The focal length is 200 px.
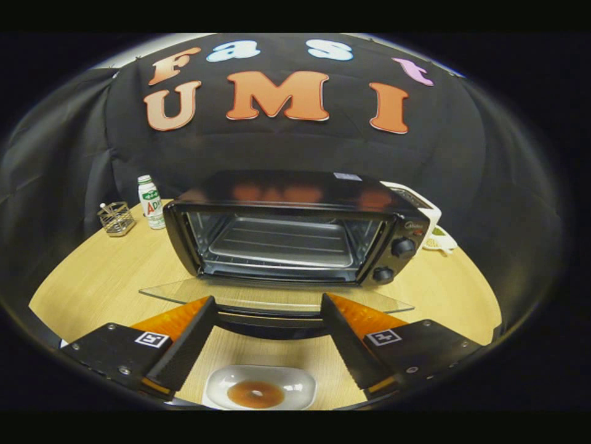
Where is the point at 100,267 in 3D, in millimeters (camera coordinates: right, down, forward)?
(-471, 123, 303)

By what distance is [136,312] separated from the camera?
23.6cm

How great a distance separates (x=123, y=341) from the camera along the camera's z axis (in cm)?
5.1

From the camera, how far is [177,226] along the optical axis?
0.254m

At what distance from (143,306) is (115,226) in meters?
0.374

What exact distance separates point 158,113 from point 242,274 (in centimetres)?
94.7

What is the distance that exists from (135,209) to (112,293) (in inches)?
21.90

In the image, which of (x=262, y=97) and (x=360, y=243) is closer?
(x=360, y=243)

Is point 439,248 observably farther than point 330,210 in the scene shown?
Yes

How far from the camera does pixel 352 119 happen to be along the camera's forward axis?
2.244 ft

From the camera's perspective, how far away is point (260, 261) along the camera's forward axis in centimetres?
31.0

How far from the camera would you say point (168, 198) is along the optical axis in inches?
36.68

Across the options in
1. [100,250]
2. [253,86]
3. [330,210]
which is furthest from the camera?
[253,86]

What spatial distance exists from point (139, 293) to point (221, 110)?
0.799 meters

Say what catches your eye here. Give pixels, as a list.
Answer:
- doughnut (256, 393)
- white dish (301, 385)

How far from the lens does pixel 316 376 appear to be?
0.651 ft

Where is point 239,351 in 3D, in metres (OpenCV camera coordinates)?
(-0.074, 0.213, 0.223)

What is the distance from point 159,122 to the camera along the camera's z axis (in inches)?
26.77
